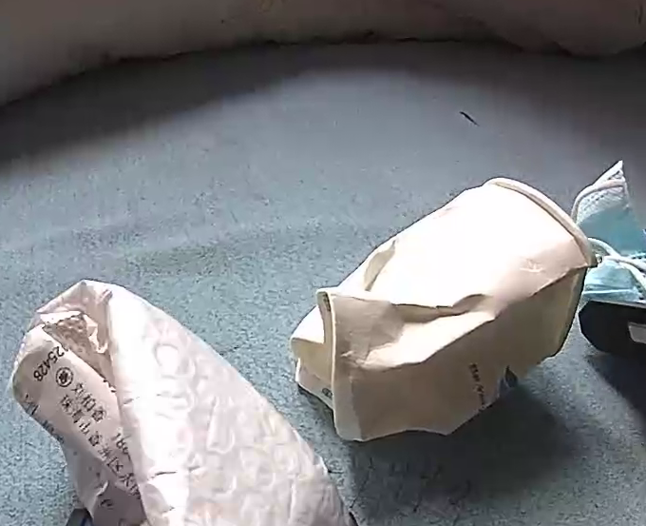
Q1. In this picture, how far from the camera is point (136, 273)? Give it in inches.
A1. 7.5

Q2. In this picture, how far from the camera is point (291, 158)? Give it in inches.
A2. 10.3

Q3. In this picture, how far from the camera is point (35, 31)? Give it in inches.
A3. 10.4

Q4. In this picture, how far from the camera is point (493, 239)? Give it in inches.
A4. 5.9

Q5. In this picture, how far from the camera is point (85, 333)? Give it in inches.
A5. 4.1

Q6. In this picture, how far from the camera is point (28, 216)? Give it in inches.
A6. 8.4

